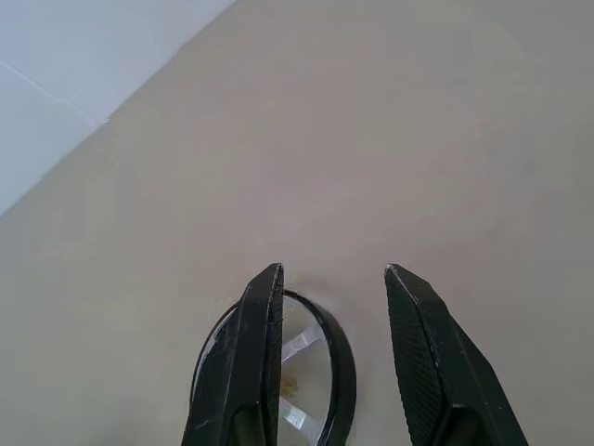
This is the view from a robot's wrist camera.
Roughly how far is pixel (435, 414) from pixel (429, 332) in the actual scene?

1.5 cm

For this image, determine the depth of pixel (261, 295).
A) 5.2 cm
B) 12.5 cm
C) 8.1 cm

C

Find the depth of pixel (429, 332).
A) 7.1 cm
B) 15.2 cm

A

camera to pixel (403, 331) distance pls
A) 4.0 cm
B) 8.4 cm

B

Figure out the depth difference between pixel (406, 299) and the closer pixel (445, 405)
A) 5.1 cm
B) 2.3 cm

B

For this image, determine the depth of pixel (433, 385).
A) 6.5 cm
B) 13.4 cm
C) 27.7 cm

A

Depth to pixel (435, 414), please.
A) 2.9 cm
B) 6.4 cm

B

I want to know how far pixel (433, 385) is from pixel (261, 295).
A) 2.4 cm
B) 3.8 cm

B

